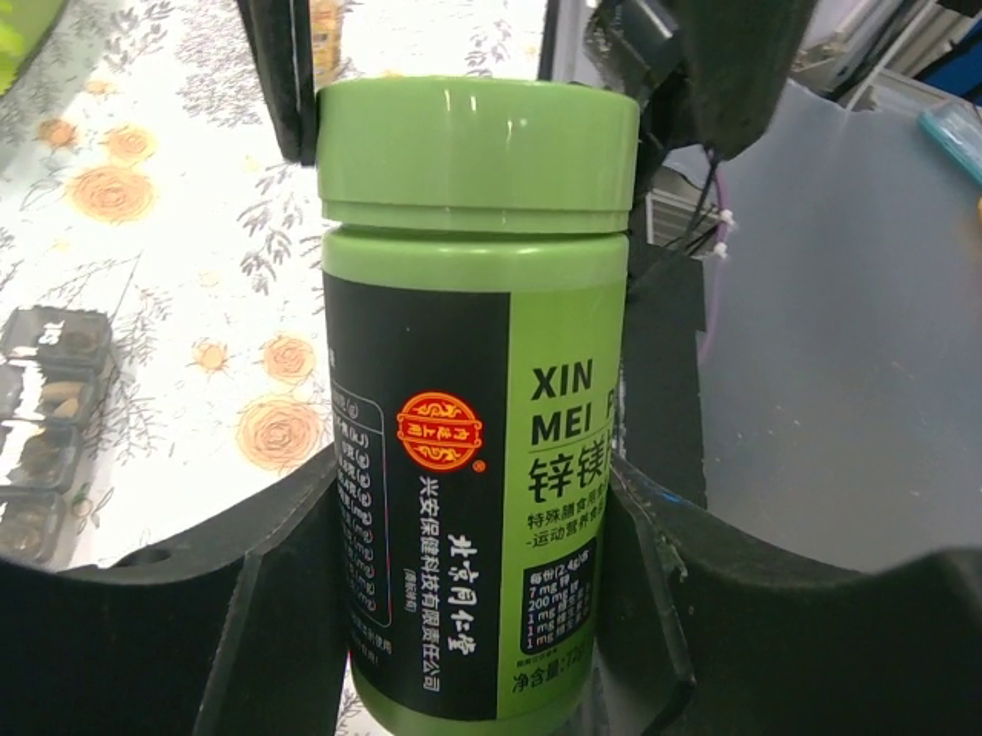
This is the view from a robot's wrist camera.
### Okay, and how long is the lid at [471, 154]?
4.5 cm

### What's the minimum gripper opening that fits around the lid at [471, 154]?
1.8 cm

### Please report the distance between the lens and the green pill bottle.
7.4 cm

